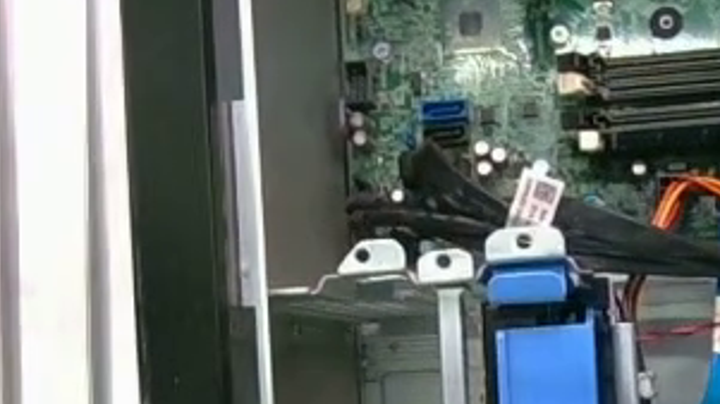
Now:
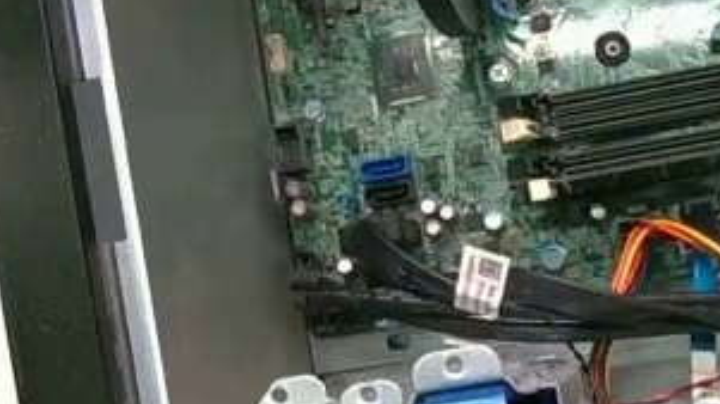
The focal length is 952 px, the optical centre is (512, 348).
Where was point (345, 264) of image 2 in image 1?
[398, 194]
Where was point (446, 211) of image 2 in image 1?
[497, 154]
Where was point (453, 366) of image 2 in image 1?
[522, 242]
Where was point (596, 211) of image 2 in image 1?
[637, 168]
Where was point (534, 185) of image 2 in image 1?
[584, 135]
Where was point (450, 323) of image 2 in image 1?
hidden
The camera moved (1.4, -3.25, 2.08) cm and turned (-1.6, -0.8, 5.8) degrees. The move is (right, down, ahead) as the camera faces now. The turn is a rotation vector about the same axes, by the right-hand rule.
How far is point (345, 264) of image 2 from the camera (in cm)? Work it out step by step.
Match in image 1: (398, 194)
Lens distortion: small
With the camera's turn undone = (398, 194) rotated by (1.6, 0.8, -5.8) degrees = (395, 179)
Shift in y = 179 - 264 = -85 px
Pixels from centre = 179 - 348 = -169 px
Depth = (focal length × move down - pixels from centre × move ahead) / shift = (952 × (-3.25) - (-169) × 2.08) / (-85) = (-3094 - (-351.52)) / (-85) = -2742.48 / (-85) = 32.3 cm
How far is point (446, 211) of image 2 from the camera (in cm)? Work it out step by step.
Match in image 1: (497, 154)
Lens distortion: small
With the camera's turn undone = (497, 154) rotated by (1.6, 0.8, -5.8) degrees = (489, 128)
Shift in y = 128 - 211 = -83 px
Pixels from centre = 128 - 348 = -220 px
Depth = (focal length × move down - pixels from centre × move ahead) / shift = (952 × (-3.25) - (-220) × 2.08) / (-83) = (-3094 - (-457.6)) / (-83) = -2636.4 / (-83) = 31.8 cm
